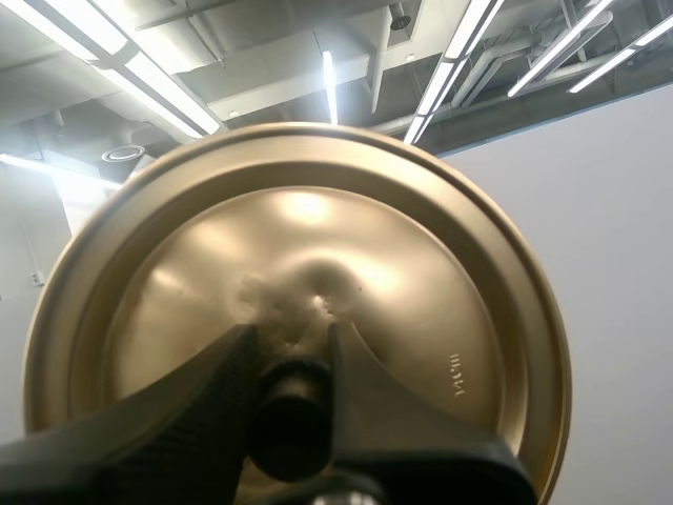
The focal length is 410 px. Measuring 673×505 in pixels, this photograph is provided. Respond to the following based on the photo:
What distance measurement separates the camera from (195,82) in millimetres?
2360

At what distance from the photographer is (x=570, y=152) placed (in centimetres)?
46.7

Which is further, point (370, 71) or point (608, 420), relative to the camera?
point (370, 71)

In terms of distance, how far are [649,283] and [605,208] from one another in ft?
0.294

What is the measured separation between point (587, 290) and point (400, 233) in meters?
0.377

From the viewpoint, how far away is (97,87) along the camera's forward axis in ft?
6.983

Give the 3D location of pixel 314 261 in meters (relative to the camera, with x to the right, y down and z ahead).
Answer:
(-0.010, 0.003, 0.135)

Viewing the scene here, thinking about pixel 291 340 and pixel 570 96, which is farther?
pixel 570 96

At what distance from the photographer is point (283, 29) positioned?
2091 mm

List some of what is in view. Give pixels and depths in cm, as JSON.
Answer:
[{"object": "gold lid", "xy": [422, 264], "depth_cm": 13.7}]

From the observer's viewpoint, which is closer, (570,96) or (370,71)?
(370,71)

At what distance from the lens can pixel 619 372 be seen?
406 millimetres

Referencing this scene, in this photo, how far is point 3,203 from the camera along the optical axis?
238.4 centimetres

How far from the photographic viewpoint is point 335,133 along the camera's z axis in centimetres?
13.0

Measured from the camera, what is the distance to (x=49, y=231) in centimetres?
247.8

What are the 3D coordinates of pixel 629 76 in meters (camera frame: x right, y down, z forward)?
(2.282, -1.400, 3.234)

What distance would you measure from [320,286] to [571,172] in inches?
17.04

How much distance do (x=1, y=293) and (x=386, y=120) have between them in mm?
2810
